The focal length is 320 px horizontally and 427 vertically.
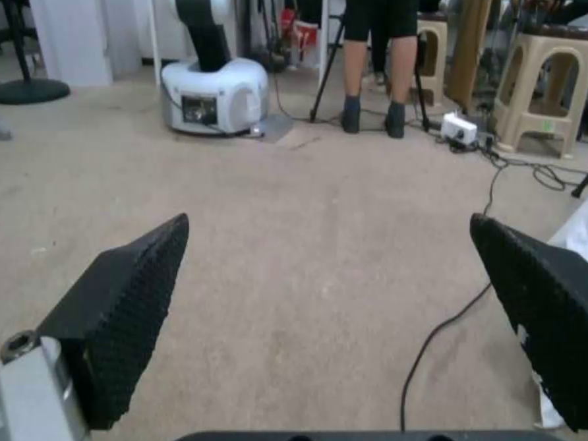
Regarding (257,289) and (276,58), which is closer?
(257,289)

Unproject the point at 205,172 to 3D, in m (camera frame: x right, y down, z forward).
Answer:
(-0.342, -0.141, 1.263)

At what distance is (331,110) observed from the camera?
1932 millimetres

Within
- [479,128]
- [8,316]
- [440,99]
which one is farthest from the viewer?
[440,99]

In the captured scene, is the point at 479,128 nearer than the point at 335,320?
No

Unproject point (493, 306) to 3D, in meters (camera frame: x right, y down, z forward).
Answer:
(0.497, 0.160, 0.784)

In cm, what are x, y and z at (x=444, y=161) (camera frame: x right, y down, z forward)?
(68.6, -20.1, 144.1)

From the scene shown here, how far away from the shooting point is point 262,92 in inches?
61.77

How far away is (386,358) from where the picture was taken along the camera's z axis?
26.29 inches

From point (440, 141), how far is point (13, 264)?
1733mm

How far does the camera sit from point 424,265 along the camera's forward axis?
896mm

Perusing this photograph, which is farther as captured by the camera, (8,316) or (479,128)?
(479,128)

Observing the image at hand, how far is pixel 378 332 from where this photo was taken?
71.7 centimetres

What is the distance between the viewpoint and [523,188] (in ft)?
4.200

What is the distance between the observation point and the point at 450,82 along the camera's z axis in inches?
93.30

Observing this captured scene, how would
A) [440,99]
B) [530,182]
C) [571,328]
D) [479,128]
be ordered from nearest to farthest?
[571,328]
[530,182]
[479,128]
[440,99]

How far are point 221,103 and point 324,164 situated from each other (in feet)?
1.693

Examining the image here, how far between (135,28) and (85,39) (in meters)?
0.453

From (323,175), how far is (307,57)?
1.636 meters

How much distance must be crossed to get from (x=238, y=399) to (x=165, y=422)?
126 millimetres

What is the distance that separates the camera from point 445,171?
4.491 ft

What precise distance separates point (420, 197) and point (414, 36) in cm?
73.0

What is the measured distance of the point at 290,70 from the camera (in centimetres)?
263.3
